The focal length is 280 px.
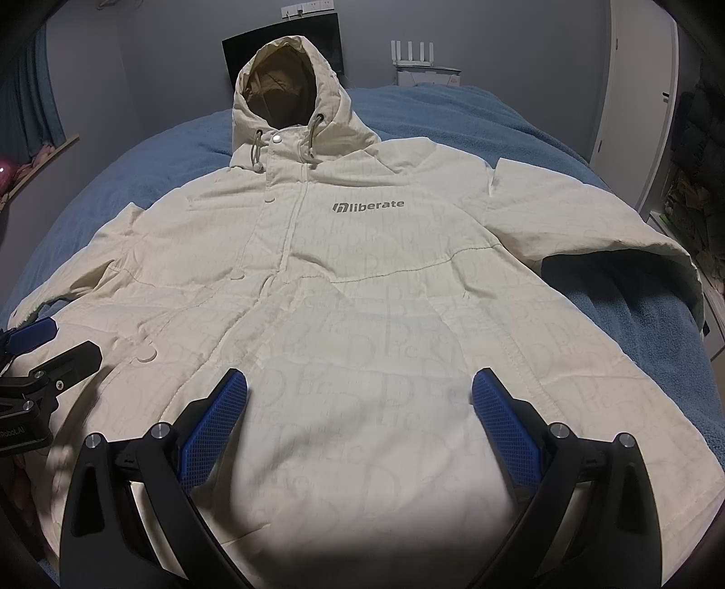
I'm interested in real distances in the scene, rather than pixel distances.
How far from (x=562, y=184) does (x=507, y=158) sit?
0.120 metres

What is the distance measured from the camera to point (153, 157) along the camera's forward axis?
1.994 feet

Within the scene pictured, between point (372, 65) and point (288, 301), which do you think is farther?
point (372, 65)

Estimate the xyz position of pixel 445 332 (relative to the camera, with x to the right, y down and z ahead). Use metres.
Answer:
(0.050, 0.022, 0.157)

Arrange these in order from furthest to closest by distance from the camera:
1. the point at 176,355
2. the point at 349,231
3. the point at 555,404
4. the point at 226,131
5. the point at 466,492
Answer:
the point at 226,131 → the point at 349,231 → the point at 176,355 → the point at 555,404 → the point at 466,492

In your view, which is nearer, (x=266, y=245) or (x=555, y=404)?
(x=555, y=404)

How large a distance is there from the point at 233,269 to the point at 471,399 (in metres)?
0.255

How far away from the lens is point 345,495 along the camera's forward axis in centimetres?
8.0

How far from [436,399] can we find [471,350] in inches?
1.68

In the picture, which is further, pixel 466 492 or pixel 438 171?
pixel 438 171

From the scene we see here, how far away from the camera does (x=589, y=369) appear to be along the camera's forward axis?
4.54 inches

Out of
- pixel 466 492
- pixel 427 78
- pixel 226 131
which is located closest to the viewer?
pixel 466 492

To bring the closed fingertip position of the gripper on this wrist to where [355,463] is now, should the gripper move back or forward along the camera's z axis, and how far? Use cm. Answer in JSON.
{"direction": "back", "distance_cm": 3.8}

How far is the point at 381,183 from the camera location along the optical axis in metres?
0.341

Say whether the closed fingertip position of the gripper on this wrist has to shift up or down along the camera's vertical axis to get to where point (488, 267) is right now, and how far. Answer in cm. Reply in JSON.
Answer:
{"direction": "up", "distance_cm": 6.1}

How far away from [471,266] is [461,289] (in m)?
0.026

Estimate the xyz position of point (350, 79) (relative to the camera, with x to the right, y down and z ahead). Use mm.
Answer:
(-58, -1296, 1304)

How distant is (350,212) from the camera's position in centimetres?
30.7

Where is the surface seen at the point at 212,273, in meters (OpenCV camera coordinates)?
(-0.160, -0.024, 0.270)

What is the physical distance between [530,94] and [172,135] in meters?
2.080

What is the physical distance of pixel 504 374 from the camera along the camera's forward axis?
4.85 inches

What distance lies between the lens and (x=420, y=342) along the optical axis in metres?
0.149

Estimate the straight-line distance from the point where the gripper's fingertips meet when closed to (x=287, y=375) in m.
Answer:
0.037

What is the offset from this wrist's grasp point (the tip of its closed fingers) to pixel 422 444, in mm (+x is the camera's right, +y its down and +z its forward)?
(23, 22, -34)

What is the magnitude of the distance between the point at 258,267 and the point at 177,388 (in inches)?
6.71

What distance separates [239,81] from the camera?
1.226ft

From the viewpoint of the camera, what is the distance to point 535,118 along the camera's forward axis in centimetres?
137.9
